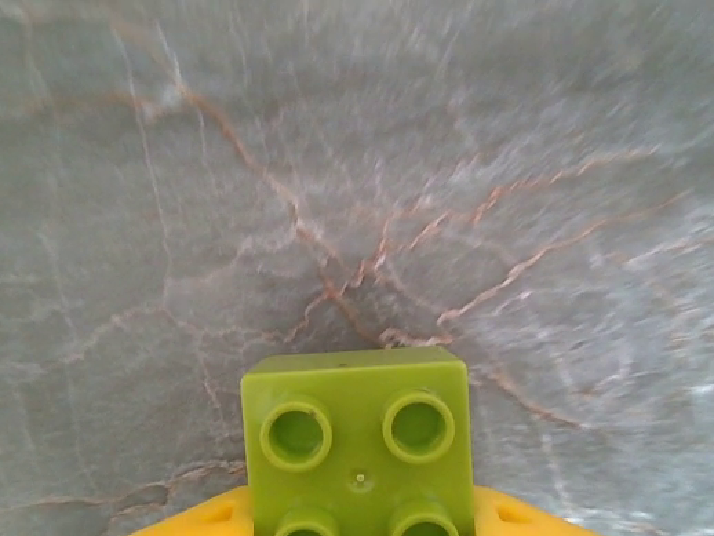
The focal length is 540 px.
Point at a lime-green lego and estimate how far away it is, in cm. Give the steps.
Location: (359, 436)
Edge pixels: (248, 475), (471, 460)
Apparent span = sqrt((471 - 248)^2 + (475 - 460)^2) = 224 px
True span: about 3.0 cm
Distance from the camera = focal length * true span / apparent span = 540 * 3.0 / 224 = 7.2 cm
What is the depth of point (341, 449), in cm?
7.2
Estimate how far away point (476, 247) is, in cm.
11.1
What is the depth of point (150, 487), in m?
0.109
